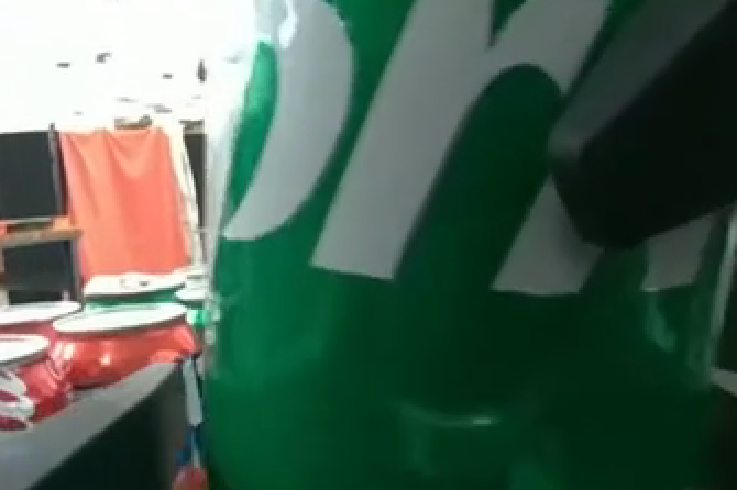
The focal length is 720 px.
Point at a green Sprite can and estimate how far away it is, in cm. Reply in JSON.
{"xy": [458, 357], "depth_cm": 7.0}
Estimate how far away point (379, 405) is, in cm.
7.3
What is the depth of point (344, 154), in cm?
6.9
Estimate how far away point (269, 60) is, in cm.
7.1
